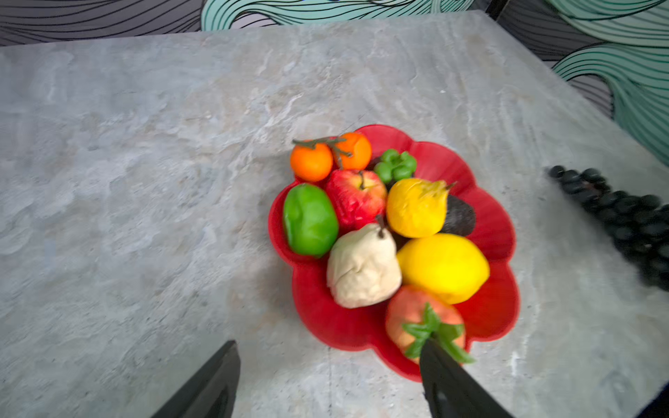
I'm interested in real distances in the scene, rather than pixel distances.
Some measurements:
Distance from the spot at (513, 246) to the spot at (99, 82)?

58.1 centimeters.

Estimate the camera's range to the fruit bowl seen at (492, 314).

21.6 centimeters.

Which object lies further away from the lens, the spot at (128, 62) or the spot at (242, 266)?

The spot at (128, 62).

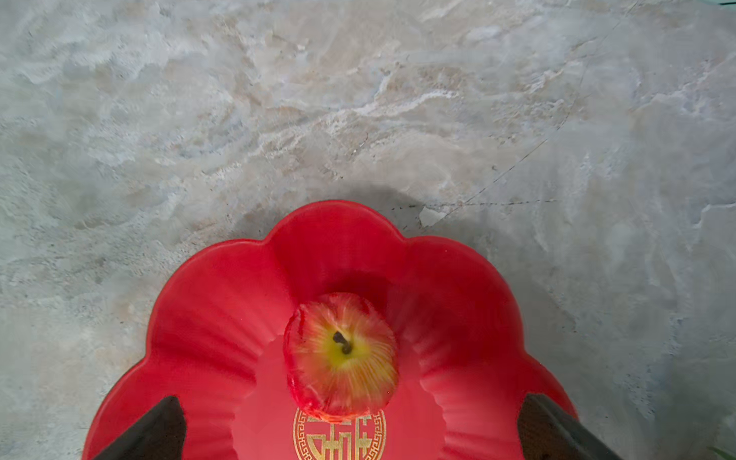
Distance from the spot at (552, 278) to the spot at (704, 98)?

22.1 centimeters.

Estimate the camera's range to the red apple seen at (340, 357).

17.3 centimeters.

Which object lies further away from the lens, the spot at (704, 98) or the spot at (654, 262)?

The spot at (704, 98).

